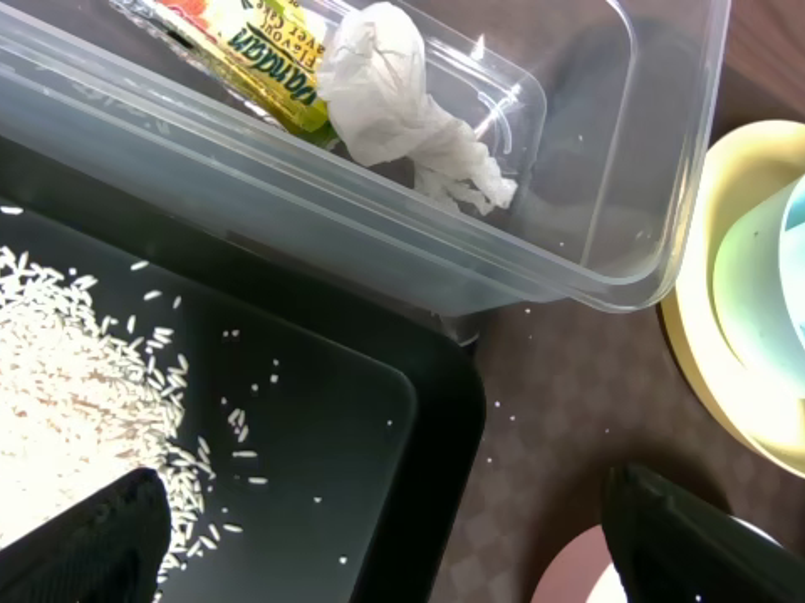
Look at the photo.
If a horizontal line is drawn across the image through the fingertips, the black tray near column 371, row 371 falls above it.
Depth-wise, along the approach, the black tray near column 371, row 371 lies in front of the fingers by 4.4 inches.
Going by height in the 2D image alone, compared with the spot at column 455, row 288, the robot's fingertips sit lower.
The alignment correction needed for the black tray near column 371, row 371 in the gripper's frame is 0.1 inches left and 1.8 inches down.
